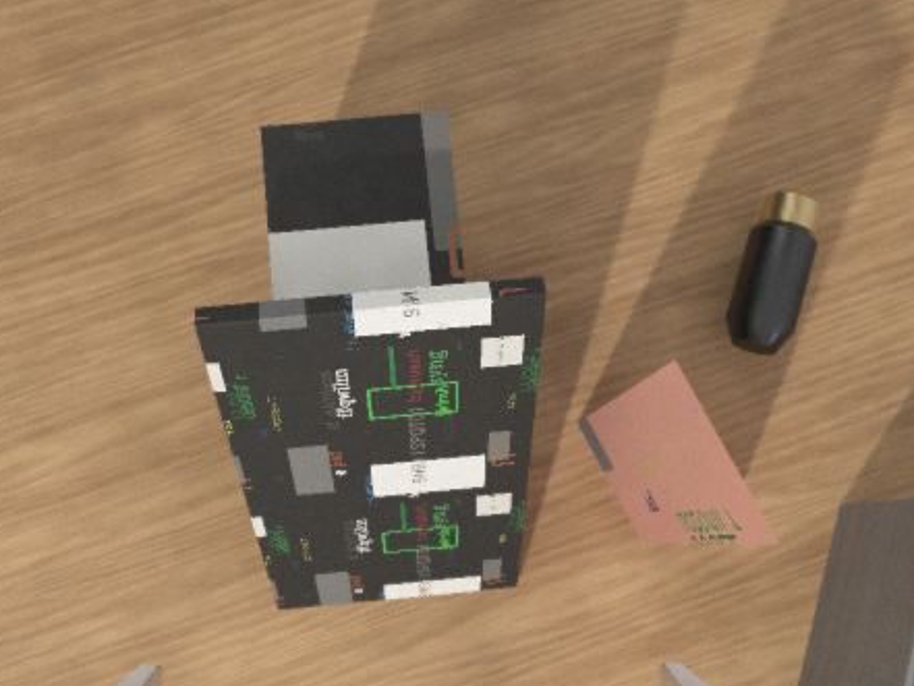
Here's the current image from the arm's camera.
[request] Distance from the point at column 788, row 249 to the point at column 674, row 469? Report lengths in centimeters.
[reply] 10.0 centimetres
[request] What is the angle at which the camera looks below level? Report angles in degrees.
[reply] 79°
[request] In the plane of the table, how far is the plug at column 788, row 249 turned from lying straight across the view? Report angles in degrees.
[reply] 72°
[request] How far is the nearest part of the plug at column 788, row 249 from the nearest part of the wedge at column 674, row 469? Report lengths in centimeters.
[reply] 1.9 centimetres
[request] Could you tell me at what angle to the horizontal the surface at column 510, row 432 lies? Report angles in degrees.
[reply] 62°
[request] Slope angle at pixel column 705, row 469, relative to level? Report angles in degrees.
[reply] 90°
